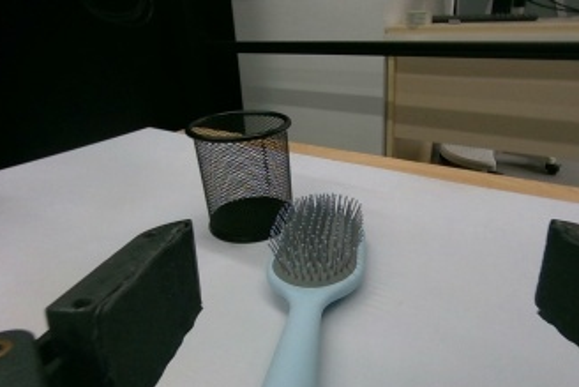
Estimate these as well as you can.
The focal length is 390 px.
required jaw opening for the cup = 7.5 centimeters
